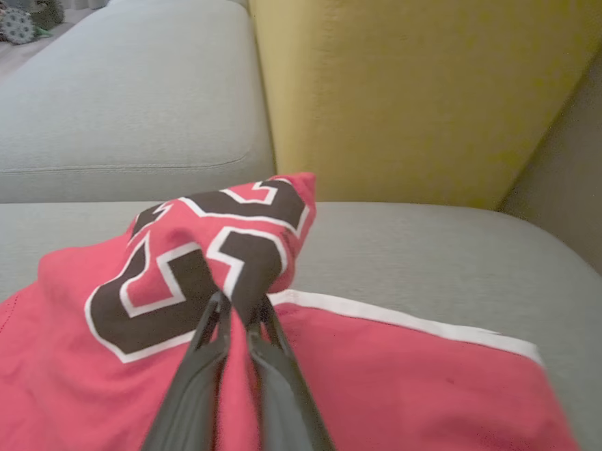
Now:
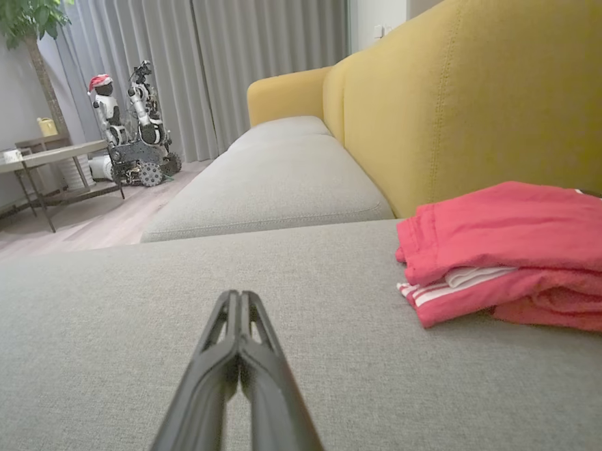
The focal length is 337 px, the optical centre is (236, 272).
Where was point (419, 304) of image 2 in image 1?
out of view
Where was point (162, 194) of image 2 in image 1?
[33, 58]
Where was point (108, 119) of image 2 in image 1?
out of view
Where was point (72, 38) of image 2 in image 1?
out of view
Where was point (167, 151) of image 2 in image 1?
out of view
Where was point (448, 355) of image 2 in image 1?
out of view
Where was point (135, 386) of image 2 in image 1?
out of view
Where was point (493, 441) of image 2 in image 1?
out of view
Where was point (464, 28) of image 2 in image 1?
out of view
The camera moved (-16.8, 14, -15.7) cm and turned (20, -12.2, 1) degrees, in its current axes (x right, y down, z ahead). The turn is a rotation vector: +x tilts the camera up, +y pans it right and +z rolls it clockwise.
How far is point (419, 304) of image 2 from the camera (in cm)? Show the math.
In image 1: out of view, so can't triangulate
Depth ≈ 27.0 cm
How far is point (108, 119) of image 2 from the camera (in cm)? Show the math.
In image 1: out of view, so can't triangulate
Depth ≈ 347.9 cm
